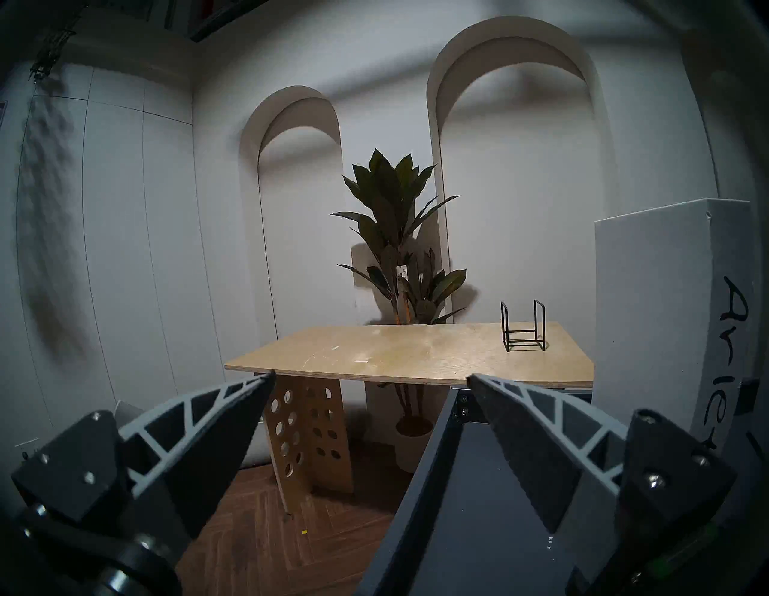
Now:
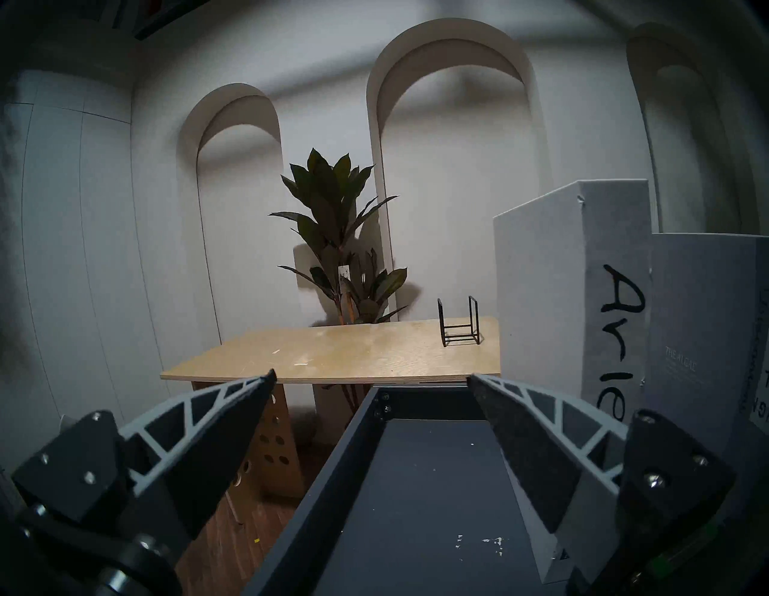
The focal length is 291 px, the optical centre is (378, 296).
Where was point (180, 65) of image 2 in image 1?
[240, 67]
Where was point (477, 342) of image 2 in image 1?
[542, 348]
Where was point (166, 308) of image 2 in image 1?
[227, 301]
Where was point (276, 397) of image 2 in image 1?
[331, 393]
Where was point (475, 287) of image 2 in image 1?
[537, 292]
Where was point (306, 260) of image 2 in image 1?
[364, 260]
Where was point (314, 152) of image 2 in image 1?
[376, 152]
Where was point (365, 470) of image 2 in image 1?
[448, 471]
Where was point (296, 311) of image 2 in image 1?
[352, 309]
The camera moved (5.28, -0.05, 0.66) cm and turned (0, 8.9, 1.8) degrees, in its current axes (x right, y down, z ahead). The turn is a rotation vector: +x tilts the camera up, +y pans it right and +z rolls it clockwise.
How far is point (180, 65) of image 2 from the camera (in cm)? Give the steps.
In image 1: (240, 67)
Lens distortion: too large to triangulate
Depth ≈ 154.7 cm
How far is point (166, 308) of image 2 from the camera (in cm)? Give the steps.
In image 1: (227, 301)
Lens distortion: too large to triangulate
Depth ≈ 184.4 cm
